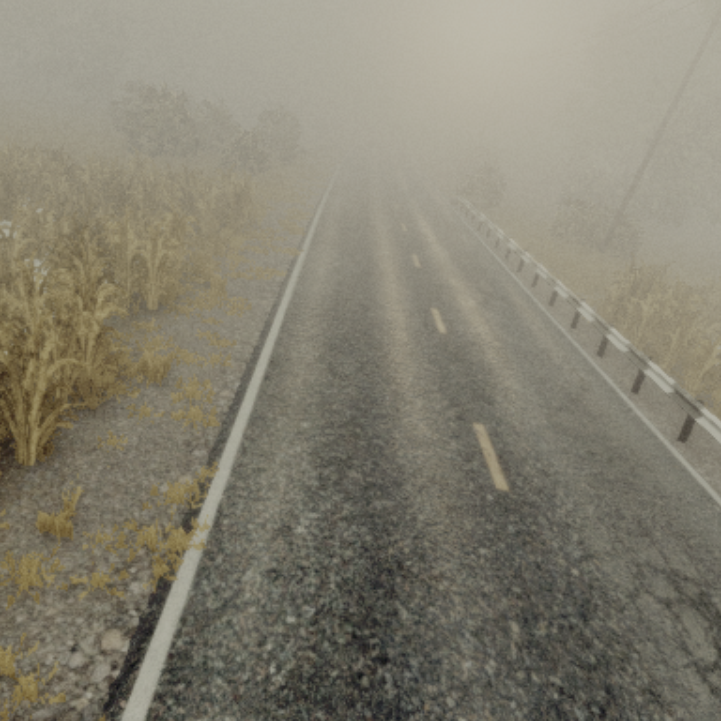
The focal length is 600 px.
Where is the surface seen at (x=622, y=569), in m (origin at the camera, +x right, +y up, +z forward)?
(2.97, -2.37, 7.36)

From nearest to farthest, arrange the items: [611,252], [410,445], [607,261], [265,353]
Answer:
[410,445], [265,353], [607,261], [611,252]

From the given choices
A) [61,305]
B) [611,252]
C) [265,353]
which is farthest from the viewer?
[611,252]

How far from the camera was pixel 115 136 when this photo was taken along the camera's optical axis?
35.0m

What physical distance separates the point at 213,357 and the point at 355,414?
2.79 m

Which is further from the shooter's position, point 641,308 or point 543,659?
point 641,308

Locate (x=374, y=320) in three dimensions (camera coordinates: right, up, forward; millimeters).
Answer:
(272, 944, 13515)

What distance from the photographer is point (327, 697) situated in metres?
4.97

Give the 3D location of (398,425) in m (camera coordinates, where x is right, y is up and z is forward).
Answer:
(0.55, -0.95, 9.28)

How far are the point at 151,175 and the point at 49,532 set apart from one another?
1526 cm

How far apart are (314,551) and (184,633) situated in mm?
1628

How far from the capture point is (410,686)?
5.23 meters

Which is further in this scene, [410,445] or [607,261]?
[607,261]

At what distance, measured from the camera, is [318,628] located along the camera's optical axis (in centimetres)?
556

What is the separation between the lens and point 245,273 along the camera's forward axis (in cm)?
1518

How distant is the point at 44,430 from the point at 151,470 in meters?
1.34

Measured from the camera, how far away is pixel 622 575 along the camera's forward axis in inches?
286

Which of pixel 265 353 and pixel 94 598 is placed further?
pixel 265 353

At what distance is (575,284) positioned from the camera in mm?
22159

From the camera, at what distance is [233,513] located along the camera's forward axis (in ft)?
22.1

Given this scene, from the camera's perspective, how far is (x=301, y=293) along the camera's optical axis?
14388 mm
